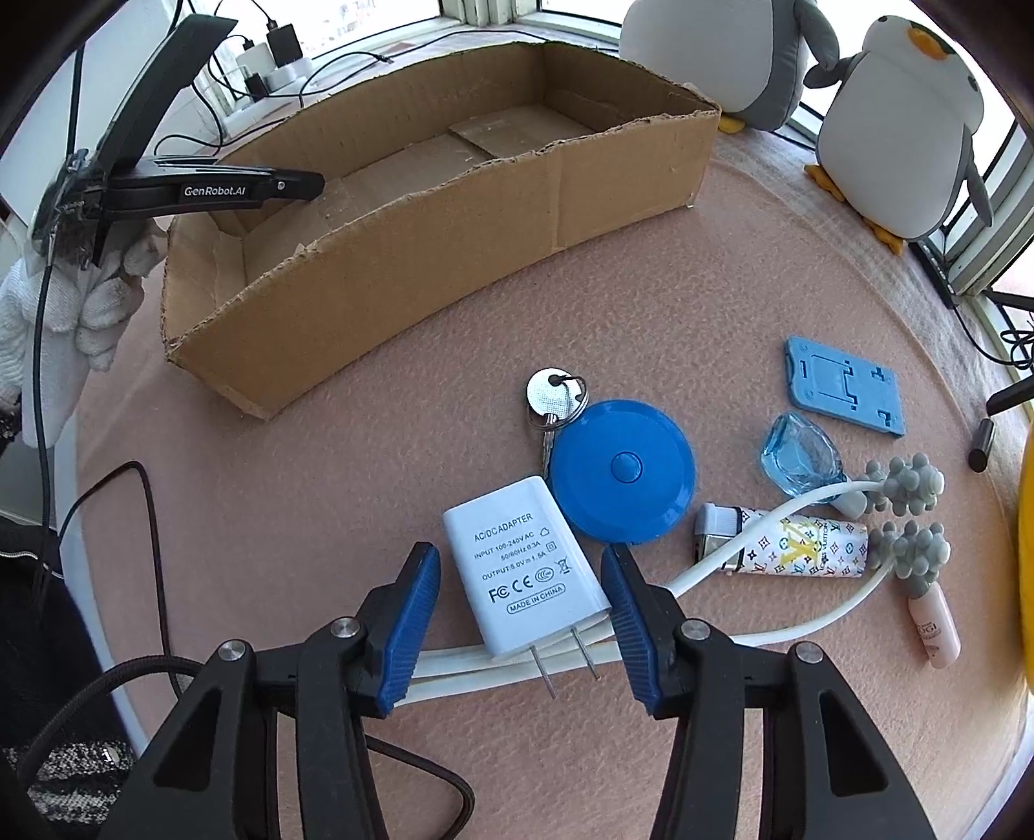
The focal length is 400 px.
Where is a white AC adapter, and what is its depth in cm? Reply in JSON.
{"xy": [533, 587], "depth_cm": 9.9}
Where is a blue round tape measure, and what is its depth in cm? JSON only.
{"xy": [622, 468], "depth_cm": 12.7}
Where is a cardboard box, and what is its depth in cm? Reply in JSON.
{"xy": [518, 138], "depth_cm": 19.8}
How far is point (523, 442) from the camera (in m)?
0.146
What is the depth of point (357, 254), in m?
0.108
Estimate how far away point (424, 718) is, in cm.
11.7
